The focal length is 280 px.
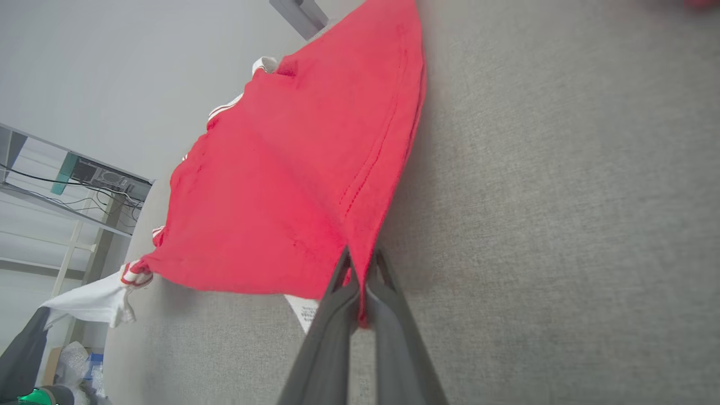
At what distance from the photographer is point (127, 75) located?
698 millimetres

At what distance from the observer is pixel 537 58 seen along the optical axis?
0.15m

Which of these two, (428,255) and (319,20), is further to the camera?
(319,20)

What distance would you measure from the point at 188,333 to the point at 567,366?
315 mm

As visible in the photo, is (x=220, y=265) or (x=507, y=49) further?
(x=220, y=265)

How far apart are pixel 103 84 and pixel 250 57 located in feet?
1.37

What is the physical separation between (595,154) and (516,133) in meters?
0.04

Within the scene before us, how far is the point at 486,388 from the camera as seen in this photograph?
118 millimetres

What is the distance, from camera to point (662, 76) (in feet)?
0.37

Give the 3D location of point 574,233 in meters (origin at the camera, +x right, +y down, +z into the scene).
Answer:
(0.090, 0.013, 0.116)

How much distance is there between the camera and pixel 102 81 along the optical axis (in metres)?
0.70

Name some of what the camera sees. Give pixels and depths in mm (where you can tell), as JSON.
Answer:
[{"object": "white label", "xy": [306, 311]}, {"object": "red cloth", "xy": [292, 185], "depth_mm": 224}]

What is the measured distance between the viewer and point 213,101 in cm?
79.5

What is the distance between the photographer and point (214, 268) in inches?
8.98

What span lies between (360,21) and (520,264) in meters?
0.24

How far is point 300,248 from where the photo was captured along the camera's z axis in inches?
7.47

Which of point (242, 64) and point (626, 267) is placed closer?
point (626, 267)

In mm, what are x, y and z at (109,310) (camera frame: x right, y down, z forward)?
(-223, 96, 242)
